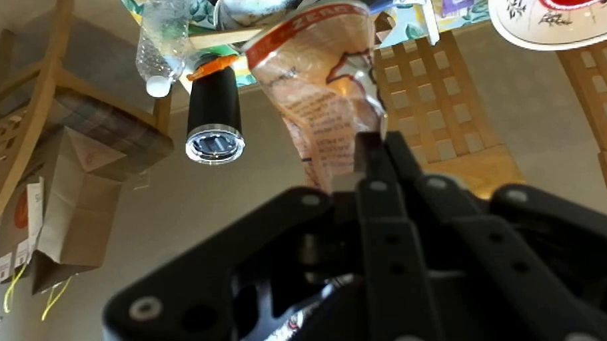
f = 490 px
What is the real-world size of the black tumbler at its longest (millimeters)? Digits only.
150

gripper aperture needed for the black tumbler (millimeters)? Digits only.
84

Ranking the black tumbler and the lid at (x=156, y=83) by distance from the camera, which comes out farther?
black tumbler

